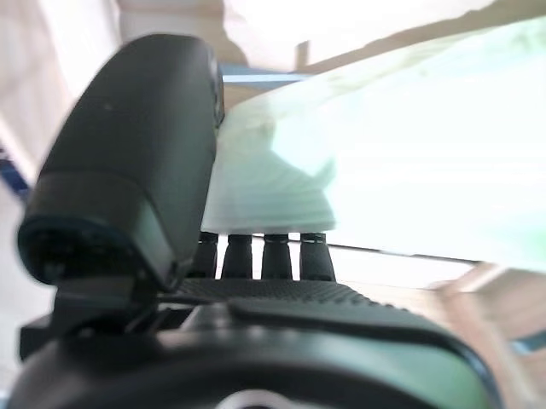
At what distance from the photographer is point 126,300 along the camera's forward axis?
0.048m

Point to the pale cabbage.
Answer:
[409, 145]
